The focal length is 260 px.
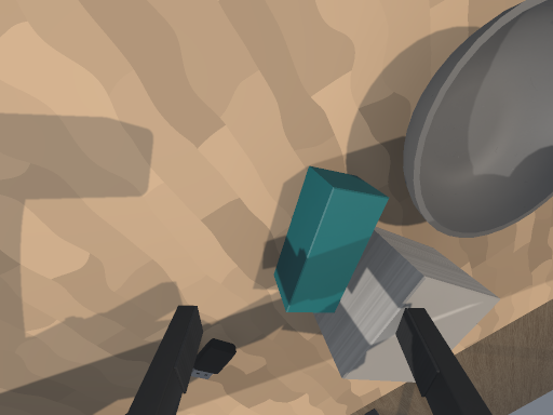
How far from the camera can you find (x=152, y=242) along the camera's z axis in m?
0.128

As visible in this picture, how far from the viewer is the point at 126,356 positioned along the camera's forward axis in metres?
0.158

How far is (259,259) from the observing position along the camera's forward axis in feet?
0.488

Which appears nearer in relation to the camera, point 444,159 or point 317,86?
point 317,86

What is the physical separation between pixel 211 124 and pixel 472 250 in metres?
0.205

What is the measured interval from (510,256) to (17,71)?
12.40 inches

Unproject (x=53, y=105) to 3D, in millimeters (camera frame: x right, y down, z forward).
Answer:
(-83, -38, 94)

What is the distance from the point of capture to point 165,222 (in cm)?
12.5

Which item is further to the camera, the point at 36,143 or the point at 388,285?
the point at 388,285

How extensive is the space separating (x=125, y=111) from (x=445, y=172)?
0.164 meters

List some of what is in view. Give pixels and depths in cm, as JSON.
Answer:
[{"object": "block", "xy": [326, 239], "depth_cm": 11.5}, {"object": "bowl", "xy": [486, 128], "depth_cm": 13.9}, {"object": "box", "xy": [386, 299], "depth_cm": 12.7}, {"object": "plug", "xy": [213, 358], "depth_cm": 16.5}]

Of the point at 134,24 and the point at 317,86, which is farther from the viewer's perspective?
the point at 317,86

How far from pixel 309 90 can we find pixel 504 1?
0.322ft

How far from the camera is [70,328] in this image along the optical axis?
0.457 ft

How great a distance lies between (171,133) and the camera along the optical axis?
0.108m

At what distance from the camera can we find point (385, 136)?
0.132 meters

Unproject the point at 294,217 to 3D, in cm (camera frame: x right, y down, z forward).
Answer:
(1.0, 0.6, 13.7)

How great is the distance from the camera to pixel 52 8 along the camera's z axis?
0.083 m
